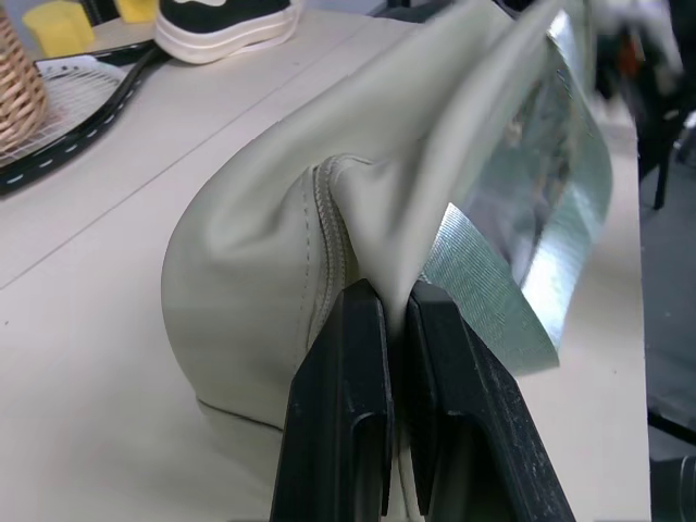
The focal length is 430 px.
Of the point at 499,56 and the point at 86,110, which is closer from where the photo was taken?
the point at 499,56

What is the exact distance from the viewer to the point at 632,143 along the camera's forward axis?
0.359m

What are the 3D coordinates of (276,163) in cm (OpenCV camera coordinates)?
(-2.0, -2.8, 11.8)

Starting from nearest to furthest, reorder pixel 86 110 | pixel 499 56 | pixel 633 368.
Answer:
pixel 499 56
pixel 633 368
pixel 86 110

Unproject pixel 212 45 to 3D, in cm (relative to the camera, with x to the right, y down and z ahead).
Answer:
(-16.6, -26.8, 52.0)

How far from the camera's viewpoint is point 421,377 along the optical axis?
66 millimetres

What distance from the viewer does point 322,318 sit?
10.0 cm

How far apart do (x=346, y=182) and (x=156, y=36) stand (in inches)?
21.13

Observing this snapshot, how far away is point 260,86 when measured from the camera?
0.489 m

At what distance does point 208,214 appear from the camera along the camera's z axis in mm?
109

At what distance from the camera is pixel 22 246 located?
300 millimetres

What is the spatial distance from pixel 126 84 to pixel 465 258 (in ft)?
1.552

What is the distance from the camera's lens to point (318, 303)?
99mm

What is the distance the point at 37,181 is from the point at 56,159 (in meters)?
0.023

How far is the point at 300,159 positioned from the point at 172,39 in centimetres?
48.7

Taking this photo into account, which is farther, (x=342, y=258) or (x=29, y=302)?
(x=29, y=302)

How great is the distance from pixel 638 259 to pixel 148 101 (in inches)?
18.89

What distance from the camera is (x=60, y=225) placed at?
1.034ft

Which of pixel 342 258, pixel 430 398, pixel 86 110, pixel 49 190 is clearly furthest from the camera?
pixel 86 110

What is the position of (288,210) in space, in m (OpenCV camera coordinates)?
(-0.014, -0.013, 0.105)

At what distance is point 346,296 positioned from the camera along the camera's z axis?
7.8 centimetres

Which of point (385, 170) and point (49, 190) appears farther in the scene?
point (49, 190)

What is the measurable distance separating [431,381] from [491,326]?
0.216ft
